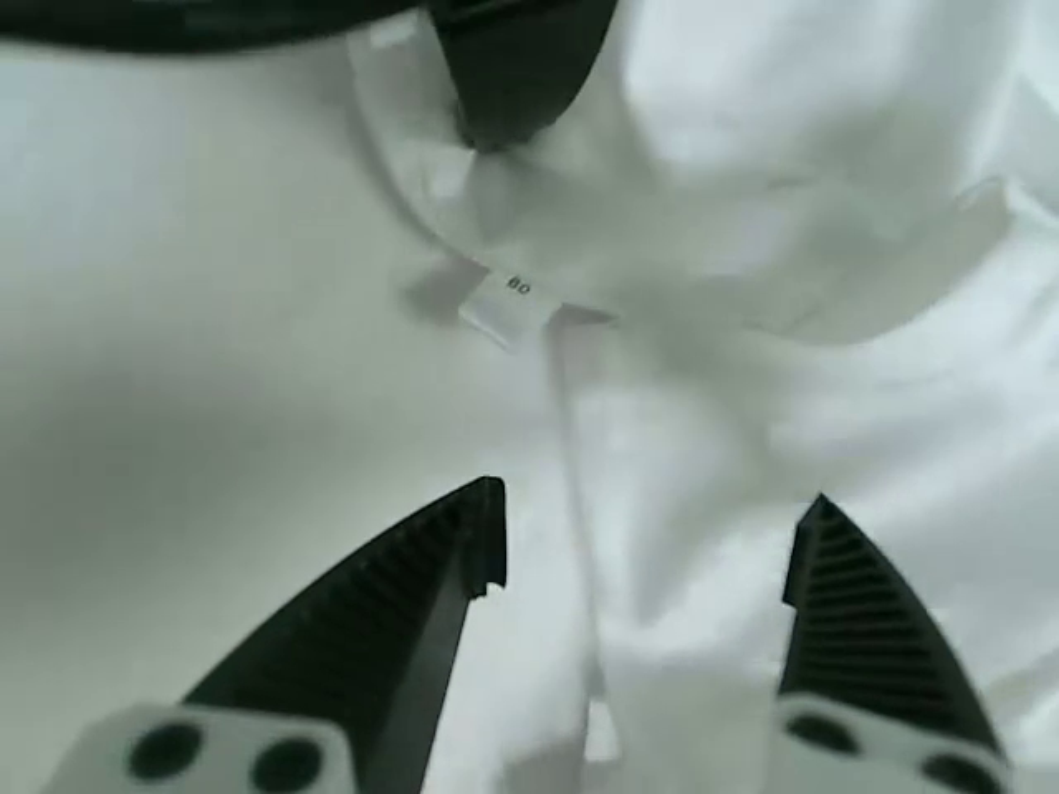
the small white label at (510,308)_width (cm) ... 1.6
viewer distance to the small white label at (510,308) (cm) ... 15.1
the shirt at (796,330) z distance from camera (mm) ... 160
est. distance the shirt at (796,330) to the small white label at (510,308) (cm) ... 6.2
